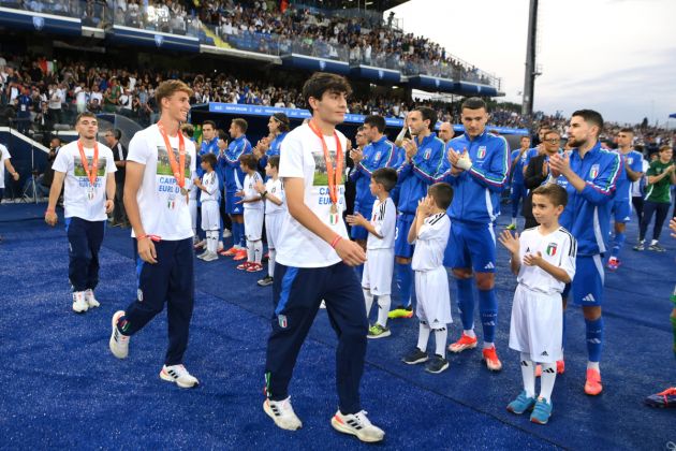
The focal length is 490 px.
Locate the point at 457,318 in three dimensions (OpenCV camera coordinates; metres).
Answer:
(1.39, 1.07, 5.66)

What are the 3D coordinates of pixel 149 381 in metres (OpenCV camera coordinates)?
(-1.48, 1.23, 3.86)

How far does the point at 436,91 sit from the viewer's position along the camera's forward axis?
120 ft

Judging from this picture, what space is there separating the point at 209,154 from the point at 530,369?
654 centimetres

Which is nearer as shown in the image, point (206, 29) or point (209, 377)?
point (209, 377)

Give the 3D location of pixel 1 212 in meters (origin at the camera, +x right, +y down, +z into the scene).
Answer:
(-8.44, -0.34, 12.27)

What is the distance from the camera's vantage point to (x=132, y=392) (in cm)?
367

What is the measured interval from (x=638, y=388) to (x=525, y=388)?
3.94ft

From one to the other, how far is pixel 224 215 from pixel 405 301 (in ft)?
19.0

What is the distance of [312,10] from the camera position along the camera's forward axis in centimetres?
3550

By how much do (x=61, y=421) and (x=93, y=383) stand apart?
0.56m

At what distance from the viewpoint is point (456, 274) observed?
4.52m

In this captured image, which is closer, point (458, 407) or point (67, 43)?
point (458, 407)

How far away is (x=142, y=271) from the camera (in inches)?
143

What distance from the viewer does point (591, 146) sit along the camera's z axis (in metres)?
3.90

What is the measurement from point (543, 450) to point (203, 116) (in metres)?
14.5

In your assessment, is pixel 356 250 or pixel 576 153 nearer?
pixel 356 250

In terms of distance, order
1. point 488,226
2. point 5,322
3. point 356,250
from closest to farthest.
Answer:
1. point 356,250
2. point 488,226
3. point 5,322

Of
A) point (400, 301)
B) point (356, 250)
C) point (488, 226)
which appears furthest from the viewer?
point (400, 301)

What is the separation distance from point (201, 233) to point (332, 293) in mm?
7741

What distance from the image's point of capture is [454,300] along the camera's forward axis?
638 cm

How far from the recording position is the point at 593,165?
12.6 ft

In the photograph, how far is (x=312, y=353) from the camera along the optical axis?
4469 millimetres
